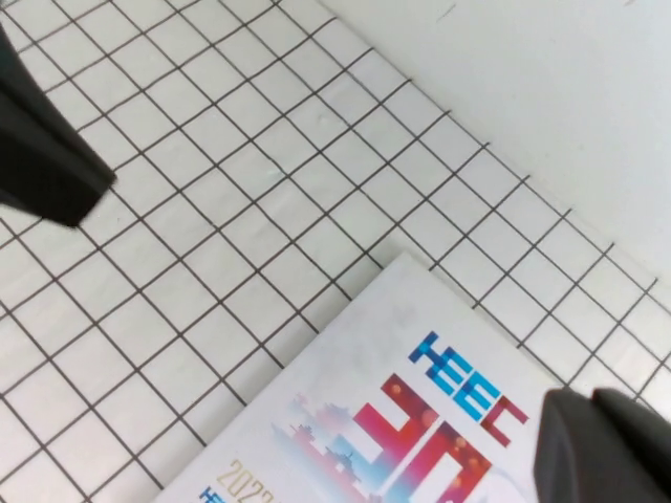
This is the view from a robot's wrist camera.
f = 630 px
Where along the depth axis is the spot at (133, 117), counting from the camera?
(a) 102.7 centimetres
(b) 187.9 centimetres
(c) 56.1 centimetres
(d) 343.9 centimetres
c
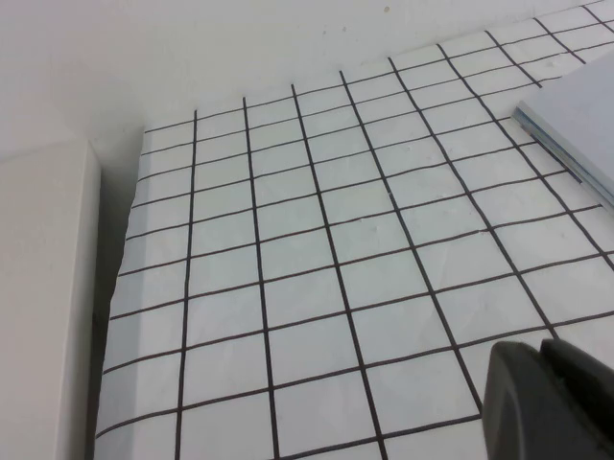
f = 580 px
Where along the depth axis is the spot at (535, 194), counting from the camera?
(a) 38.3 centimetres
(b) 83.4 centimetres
a
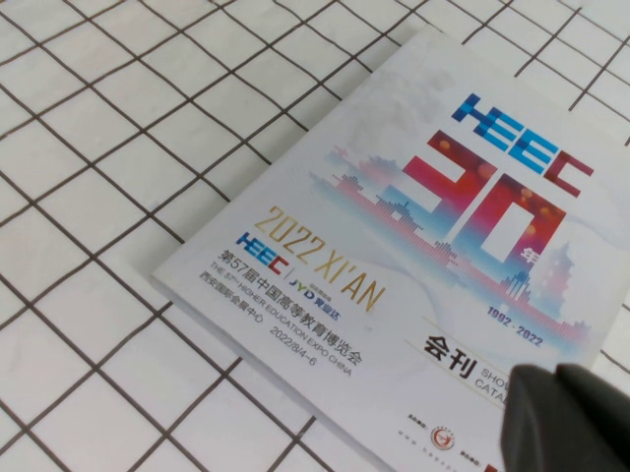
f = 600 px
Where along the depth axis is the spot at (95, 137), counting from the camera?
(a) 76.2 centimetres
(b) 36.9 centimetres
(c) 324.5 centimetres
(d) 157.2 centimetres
b
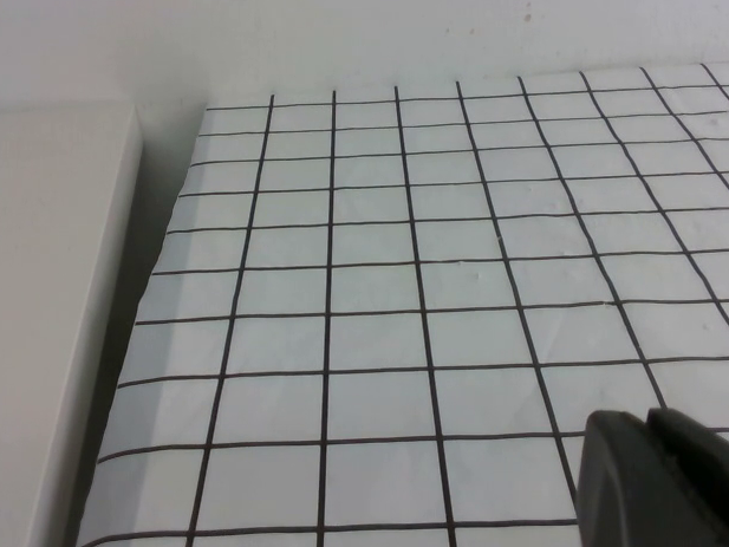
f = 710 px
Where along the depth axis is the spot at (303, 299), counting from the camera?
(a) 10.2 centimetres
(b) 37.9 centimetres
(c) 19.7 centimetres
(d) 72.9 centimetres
b
